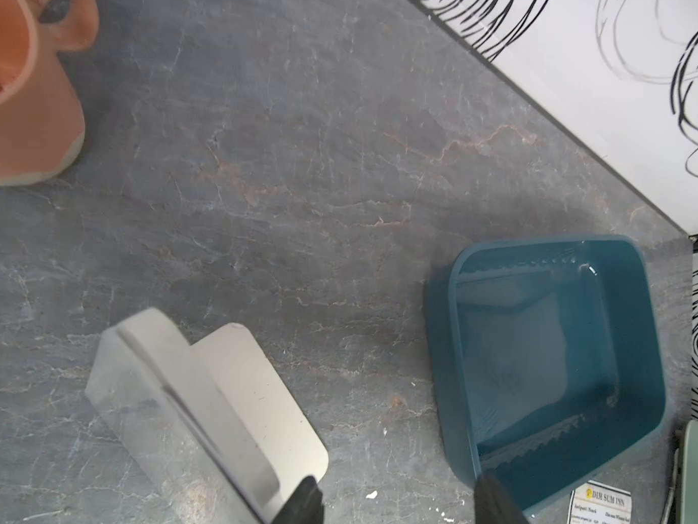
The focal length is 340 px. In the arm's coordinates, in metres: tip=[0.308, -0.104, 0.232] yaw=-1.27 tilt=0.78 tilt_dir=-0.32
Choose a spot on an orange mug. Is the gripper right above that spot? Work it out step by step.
Orange mug: at (0, 128)
Where the gripper would land: (267, 390)
Error right in the image ≈ -0.146 m
Error up in the image ≈ 0.137 m
Image right, in the arm's axes = (cos(yaw), sin(yaw)) = (cos(-1.27), sin(-1.27)) = (0.296, -0.955)
Image up, in the arm's axes = (-sin(yaw), cos(yaw)) = (0.955, 0.296)
Move = error right × image right + error up × image up = -0.146 × (0.296, -0.955) + 0.137 × (0.955, 0.296) = (0.088, 0.180) m
New position = tip + move = (0.308, -0.104) + (0.088, 0.180) = (0.396, 0.076) m
Length of the move = √(0.088² + 0.180²) = 0.200 m
Lined up (within 0.02 m)? 0.200 ≥ 0.02, so no
